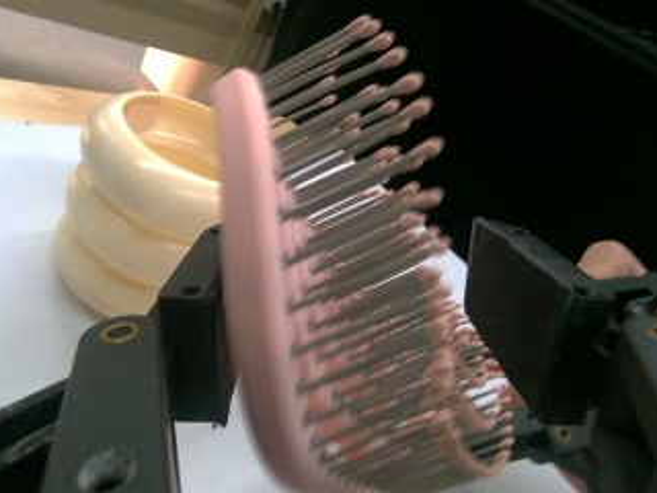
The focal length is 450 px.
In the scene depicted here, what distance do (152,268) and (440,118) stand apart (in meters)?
1.096

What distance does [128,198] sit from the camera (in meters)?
0.192

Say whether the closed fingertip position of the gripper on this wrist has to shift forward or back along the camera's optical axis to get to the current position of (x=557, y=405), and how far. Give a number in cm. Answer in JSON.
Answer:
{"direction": "back", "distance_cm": 3.0}

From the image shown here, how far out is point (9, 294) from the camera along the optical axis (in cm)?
21.7

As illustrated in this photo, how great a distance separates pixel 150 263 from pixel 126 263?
12 millimetres

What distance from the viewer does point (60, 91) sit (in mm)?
415

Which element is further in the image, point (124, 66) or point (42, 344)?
point (124, 66)

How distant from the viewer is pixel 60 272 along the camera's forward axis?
0.754ft

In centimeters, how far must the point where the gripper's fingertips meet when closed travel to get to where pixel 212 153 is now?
18.4

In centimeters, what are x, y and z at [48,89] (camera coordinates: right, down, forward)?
(-26.1, -14.7, 40.6)

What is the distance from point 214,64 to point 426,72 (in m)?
0.917

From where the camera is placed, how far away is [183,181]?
0.633ft

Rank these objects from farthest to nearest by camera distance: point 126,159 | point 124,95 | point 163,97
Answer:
point 163,97, point 124,95, point 126,159

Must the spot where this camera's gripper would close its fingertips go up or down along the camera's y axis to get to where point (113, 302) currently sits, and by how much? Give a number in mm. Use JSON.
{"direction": "down", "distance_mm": 27}

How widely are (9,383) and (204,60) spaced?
1714mm

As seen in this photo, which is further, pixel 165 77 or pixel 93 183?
pixel 165 77

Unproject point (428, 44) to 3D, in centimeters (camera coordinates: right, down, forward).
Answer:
(26.1, -53.1, 117.4)

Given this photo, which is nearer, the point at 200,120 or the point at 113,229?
the point at 113,229

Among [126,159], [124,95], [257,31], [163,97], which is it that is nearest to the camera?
[126,159]

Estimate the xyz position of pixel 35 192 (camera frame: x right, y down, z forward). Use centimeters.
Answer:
(-18.5, -3.4, 27.5)

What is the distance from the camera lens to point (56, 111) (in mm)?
383

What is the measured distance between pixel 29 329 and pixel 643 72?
1.141 meters

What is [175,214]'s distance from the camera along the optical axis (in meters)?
0.194

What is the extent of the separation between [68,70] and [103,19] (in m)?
0.532

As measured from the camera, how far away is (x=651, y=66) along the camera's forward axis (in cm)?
91.7

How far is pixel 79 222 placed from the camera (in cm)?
21.1

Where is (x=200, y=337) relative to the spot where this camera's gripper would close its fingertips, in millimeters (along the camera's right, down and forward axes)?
(-28, 13, -40)
